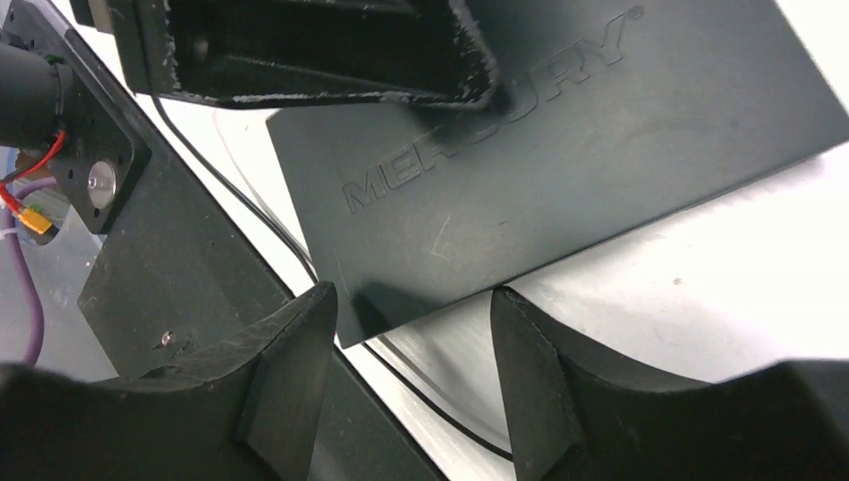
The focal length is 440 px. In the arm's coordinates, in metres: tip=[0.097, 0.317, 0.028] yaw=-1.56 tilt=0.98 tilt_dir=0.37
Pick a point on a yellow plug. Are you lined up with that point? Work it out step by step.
Yellow plug: at (30, 217)
Spot straight below the gripper: (412, 293)
Gap right in the image: about -0.302 m
Gap up in the image: about 0.036 m
Image right, in the arm's axes = (cos(yaw), sin(yaw)) = (cos(-1.56), sin(-1.56)) = (0.011, -1.000)
Image up, in the arm's axes = (-sin(yaw), cos(yaw)) = (1.000, 0.011)
Move = gap right * image right + gap up * image up = -0.302 * (0.011, -1.000) + 0.036 * (1.000, 0.011) = (0.033, 0.302) m
New position = tip + move = (0.097, 0.317) + (0.033, 0.302) = (0.130, 0.619) m
Length of the move = sqrt(0.033^2 + 0.302^2) = 0.304 m
Lined up (within 0.02 m)? 0.304 >= 0.02, so no
